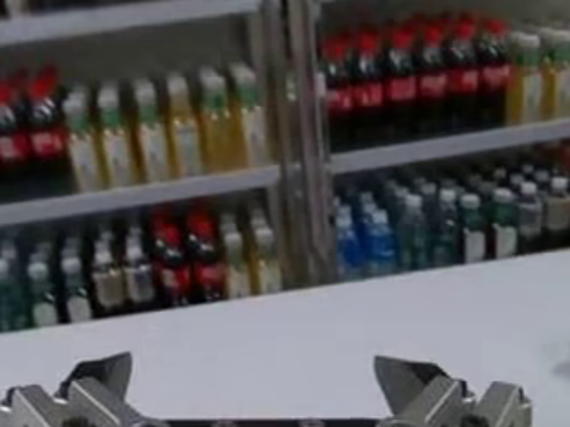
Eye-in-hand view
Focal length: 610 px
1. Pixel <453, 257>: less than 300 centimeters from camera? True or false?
True.
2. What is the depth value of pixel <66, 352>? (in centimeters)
Around 53.2 centimeters.
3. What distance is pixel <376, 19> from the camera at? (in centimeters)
Around 156.7 centimeters.
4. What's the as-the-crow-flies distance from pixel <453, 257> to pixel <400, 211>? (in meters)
Around 0.174 meters.
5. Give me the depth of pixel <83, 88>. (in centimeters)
Around 129.6 centimeters.
